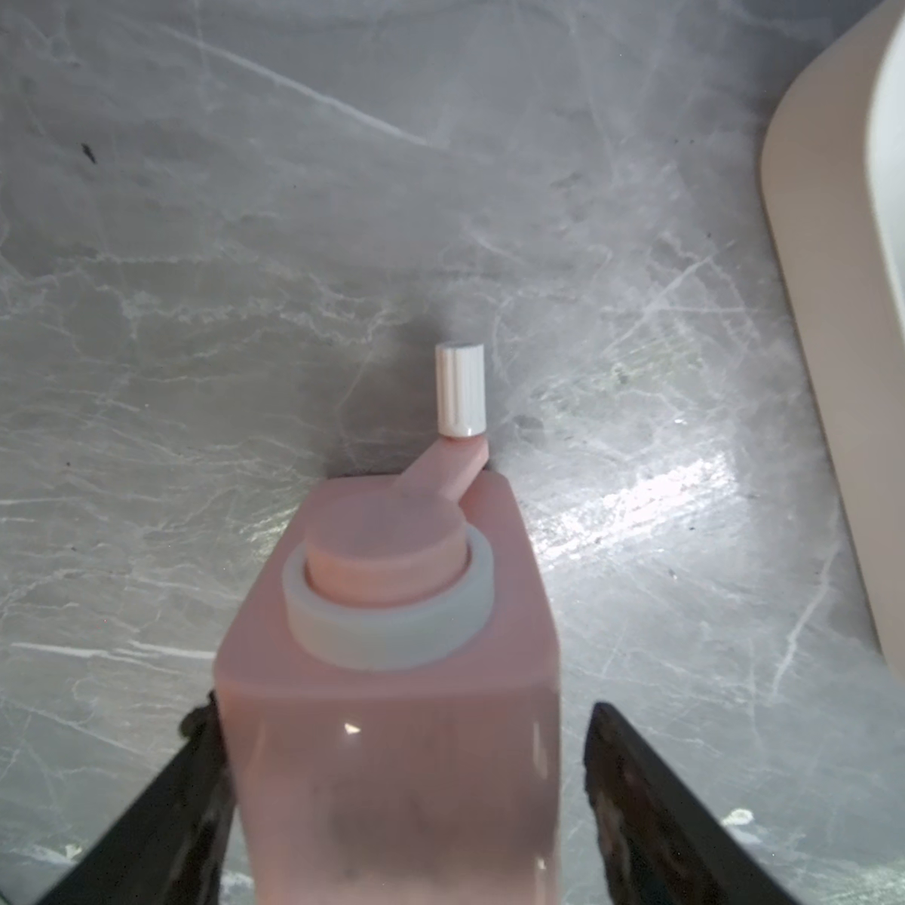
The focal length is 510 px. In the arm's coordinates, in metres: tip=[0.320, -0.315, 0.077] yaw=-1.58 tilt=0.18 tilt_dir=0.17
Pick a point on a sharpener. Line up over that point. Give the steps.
Sharpener: at (392, 667)
Where the gripper would land: (420, 732)
Offset right in the image ≈ -0.003 m
Offset up in the image ≈ 0.026 m
Image right, in the arm's axes = (cos(yaw), sin(yaw)) = (cos(-1.58), sin(-1.58)) = (-0.009, -1.000)
Image up, in the arm's axes = (-sin(yaw), cos(yaw)) = (1.000, -0.009)
Move = offset right × image right + offset up × image up = -0.003 × (-0.009, -1.000) + 0.026 × (1.000, -0.009) = (0.026, 0.003) m
Target = tip + move = (0.320, -0.315) + (0.026, 0.003) = (0.346, -0.312) m
Distance to move = √(0.026² + 0.003²) = 0.026 m
Lined up to begin with (within 0.02 m)? 0.026 ≥ 0.02, so no
